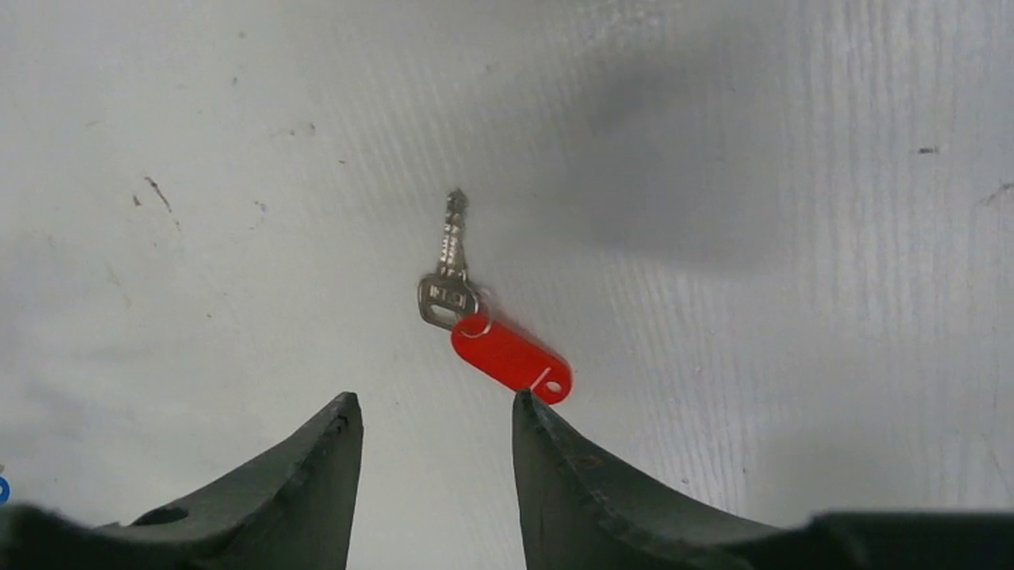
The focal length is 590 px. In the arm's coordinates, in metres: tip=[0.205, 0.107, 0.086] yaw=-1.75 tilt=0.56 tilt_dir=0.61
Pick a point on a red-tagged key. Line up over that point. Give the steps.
Red-tagged key: at (489, 344)
Spot straight below the gripper: (520, 290)
Gap right in the picture ≈ -0.009 m
Gap up in the picture ≈ -0.021 m
Picture right, in the arm's axes = (cos(yaw), sin(yaw)) = (cos(-1.75), sin(-1.75)) = (-0.178, -0.984)
Picture up, in the arm's axes = (-sin(yaw), cos(yaw)) = (0.984, -0.178)
Move = gap right × picture right + gap up × picture up = -0.009 × (-0.178, -0.984) + (-0.021) × (0.984, -0.178) = (-0.019, 0.013) m
Target = tip + move = (0.205, 0.107) + (-0.019, 0.013) = (0.186, 0.120) m
Length of the move = √((-0.019)² + 0.013²) = 0.023 m
Lined up before moving (within 0.02 m)? 0.023 ≥ 0.02, so no
